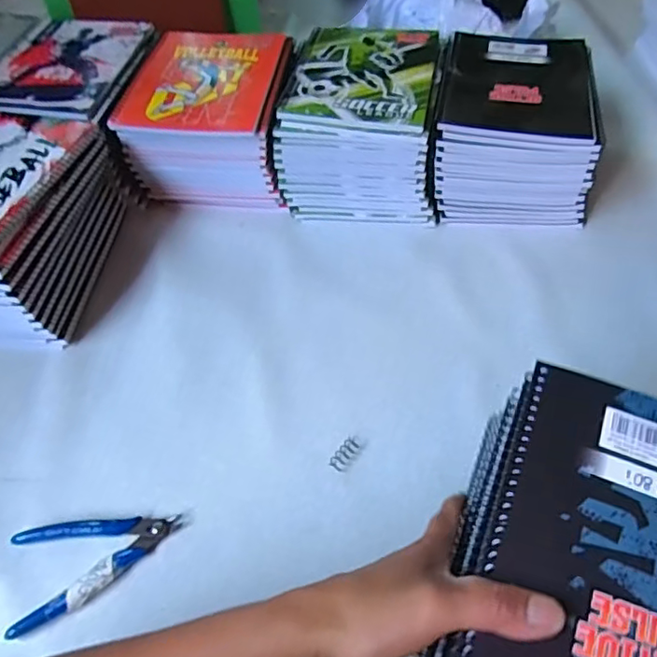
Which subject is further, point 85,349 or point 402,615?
point 85,349

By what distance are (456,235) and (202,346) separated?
29.9cm

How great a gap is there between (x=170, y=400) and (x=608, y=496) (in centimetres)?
35.2

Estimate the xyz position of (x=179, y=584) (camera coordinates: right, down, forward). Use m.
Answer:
(-0.105, 0.181, 0.399)

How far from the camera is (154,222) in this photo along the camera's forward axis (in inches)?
24.88

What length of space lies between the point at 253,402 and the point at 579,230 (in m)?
0.394

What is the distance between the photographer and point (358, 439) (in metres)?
0.463

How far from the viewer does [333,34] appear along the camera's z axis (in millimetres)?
657

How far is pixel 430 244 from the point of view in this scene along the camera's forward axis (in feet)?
1.982

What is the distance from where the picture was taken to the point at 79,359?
1.712ft

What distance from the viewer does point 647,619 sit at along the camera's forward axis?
0.255 meters

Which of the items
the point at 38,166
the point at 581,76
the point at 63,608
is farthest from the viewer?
the point at 581,76

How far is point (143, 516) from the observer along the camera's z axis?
425 mm

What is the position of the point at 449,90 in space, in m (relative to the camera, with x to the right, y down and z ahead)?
(0.125, -0.246, 0.571)

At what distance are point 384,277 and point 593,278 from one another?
8.24 inches

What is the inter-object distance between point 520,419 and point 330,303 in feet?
0.900

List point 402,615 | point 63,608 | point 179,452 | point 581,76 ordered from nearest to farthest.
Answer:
point 402,615 → point 63,608 → point 179,452 → point 581,76

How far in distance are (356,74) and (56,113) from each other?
31.2 centimetres

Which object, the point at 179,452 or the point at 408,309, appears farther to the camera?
the point at 408,309

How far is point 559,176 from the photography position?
553 mm

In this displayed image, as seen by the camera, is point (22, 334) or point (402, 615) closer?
point (402, 615)

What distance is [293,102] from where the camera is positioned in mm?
566

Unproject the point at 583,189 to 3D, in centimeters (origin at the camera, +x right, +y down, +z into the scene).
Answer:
(26.0, -14.1, 56.2)
